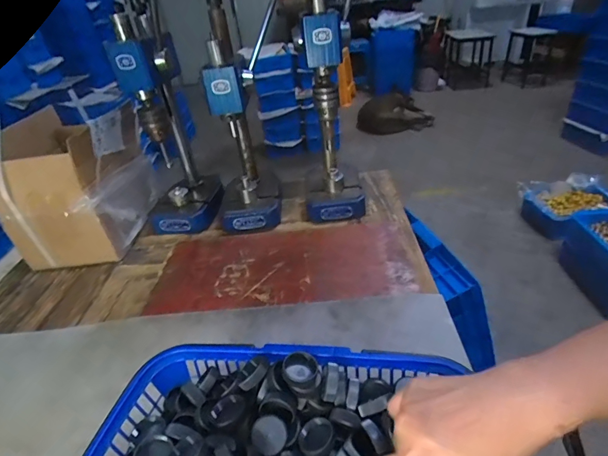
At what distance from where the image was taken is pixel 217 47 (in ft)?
2.111

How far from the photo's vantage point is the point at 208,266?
684 mm

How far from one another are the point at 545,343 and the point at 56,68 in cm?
239.5

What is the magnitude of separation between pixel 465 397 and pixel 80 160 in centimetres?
67.6

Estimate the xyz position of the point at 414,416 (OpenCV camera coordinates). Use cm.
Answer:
(7.7, 13.1, 25.9)

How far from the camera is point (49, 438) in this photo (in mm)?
448

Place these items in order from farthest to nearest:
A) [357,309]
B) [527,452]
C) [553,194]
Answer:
1. [553,194]
2. [357,309]
3. [527,452]

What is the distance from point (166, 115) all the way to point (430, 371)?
0.698 metres

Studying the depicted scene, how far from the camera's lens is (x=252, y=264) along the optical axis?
26.18 inches

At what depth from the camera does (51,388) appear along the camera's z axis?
0.507 metres

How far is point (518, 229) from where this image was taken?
1546 mm

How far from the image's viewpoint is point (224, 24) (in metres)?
0.680

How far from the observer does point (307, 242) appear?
0.703 m

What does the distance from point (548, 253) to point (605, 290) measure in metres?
0.248

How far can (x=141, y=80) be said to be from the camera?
2.219 ft

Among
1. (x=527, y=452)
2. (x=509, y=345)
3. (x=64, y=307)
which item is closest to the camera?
(x=527, y=452)

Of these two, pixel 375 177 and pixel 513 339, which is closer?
pixel 375 177

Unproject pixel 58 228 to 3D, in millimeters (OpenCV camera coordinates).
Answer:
(-436, 2, 701)

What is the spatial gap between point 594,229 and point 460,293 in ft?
2.841

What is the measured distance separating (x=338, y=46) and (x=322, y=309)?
428mm

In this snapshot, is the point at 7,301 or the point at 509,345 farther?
the point at 509,345

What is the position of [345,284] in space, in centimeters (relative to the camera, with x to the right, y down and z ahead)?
(6.9, 9.2, 61.6)

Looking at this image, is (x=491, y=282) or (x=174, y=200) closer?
(x=174, y=200)
